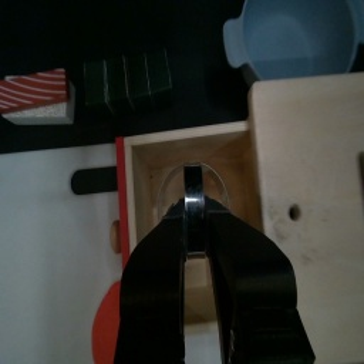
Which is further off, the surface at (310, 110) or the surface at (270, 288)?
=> The surface at (310, 110).
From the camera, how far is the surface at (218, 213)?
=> Approximately 11.0 cm.
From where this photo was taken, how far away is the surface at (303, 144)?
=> Approximately 17.7 cm.
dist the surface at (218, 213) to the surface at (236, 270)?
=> Approximately 3.8 cm.
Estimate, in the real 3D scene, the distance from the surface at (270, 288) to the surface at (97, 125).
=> Approximately 24.7 cm.
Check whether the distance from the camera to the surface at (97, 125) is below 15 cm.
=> No.
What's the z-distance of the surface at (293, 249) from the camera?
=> Approximately 16.9 cm.
